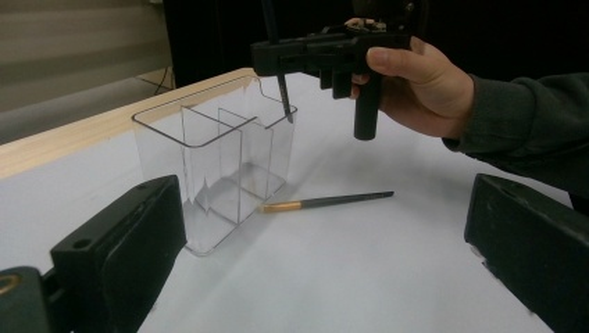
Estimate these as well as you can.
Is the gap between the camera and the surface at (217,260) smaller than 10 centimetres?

no

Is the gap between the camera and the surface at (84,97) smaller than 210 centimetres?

yes

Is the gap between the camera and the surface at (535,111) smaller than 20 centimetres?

no

